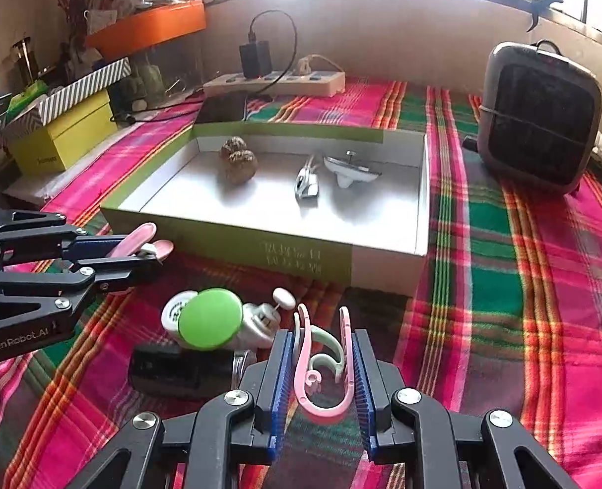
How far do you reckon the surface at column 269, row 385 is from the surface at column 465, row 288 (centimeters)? ~13.8 centimeters
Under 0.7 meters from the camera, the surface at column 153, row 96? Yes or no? Yes
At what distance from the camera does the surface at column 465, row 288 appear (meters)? ~0.165 meters
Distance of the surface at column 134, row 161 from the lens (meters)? ~0.348 meters
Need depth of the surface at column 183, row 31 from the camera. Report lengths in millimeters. ~486 millimeters
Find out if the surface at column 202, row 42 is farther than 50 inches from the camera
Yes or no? No
